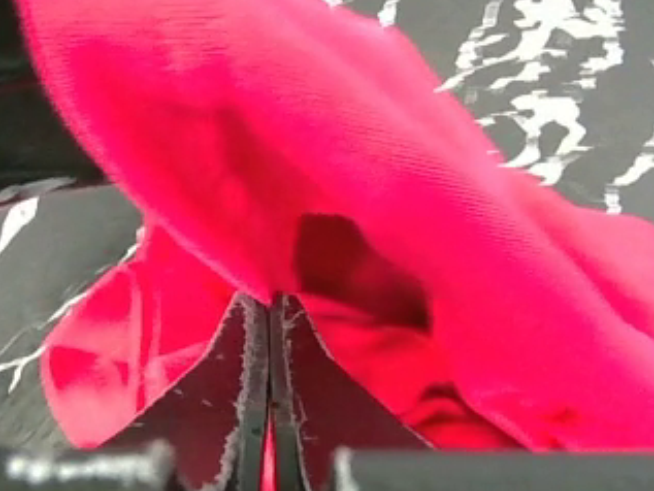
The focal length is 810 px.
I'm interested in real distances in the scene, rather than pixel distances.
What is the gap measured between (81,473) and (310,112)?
0.07 meters

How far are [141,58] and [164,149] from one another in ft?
0.04

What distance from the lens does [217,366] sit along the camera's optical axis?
10.6cm

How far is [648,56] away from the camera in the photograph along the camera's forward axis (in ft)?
1.19

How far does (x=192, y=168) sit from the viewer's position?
0.10 meters

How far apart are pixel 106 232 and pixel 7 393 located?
78mm

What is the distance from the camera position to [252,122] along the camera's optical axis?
3.99 inches

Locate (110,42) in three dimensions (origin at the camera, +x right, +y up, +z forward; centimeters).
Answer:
(-2.4, 2.2, 8.7)

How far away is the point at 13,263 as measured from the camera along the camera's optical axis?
1.138 ft

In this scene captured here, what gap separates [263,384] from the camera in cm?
10.3

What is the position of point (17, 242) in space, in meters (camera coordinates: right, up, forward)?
(-0.137, 0.001, 0.350)

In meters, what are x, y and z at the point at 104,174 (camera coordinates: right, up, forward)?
(-0.035, 0.011, 0.123)

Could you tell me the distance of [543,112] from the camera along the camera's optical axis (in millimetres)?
355

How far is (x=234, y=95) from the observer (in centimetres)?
9.7

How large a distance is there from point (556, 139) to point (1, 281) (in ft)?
0.81

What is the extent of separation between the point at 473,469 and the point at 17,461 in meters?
0.02

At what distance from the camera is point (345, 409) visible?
0.09 m

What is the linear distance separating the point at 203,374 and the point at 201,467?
30 millimetres
